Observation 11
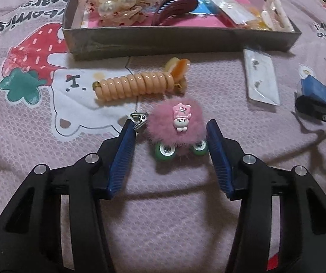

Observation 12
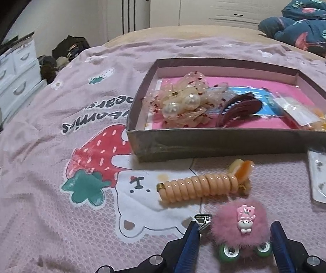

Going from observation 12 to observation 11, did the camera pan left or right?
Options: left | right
right
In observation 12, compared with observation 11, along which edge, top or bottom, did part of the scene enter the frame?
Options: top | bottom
top
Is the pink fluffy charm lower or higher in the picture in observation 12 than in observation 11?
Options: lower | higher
lower
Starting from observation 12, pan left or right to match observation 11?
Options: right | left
right
